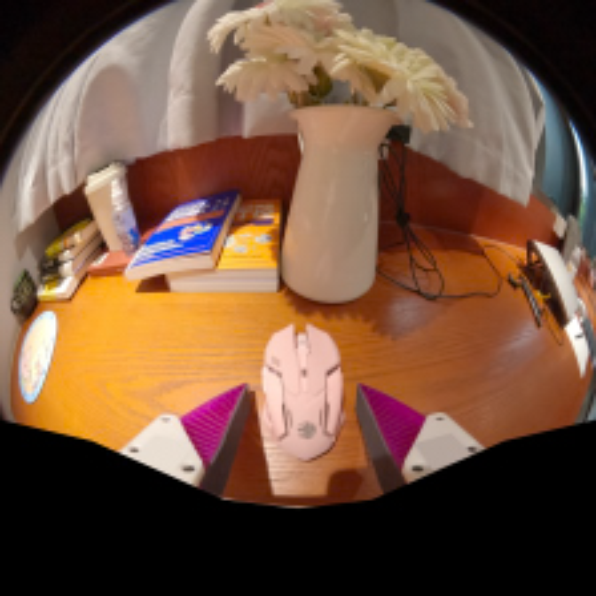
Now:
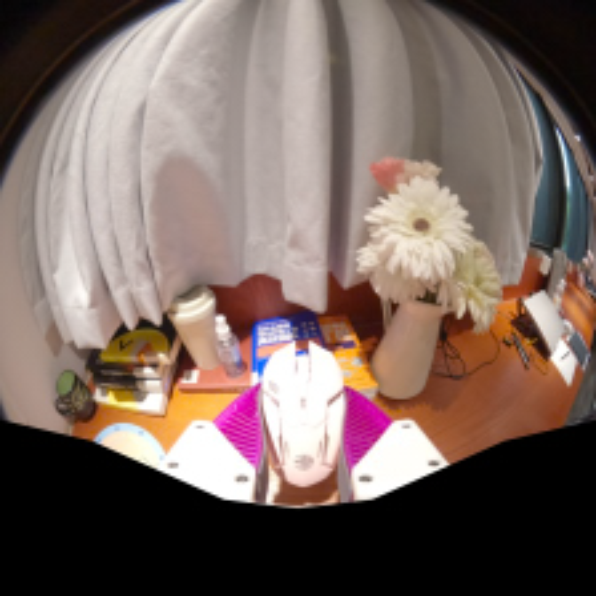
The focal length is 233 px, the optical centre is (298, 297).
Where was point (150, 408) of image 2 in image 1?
[61, 291]
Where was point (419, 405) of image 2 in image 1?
[349, 318]
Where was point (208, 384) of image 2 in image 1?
[109, 264]
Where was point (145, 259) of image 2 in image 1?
[70, 139]
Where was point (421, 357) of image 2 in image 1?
[344, 221]
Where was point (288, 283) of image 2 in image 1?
[168, 129]
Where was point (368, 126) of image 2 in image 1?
out of view
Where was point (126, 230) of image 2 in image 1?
[62, 122]
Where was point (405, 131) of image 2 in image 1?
out of view
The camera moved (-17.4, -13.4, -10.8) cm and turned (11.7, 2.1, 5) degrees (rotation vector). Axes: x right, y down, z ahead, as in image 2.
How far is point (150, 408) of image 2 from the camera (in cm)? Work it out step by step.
Same point in image 1: (61, 291)
Lens distortion: too large to triangulate
Depth by eye: about 33.6 cm
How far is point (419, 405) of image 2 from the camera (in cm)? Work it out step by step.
Same point in image 1: (349, 318)
Lens distortion: too large to triangulate
Depth by eye: about 36.5 cm
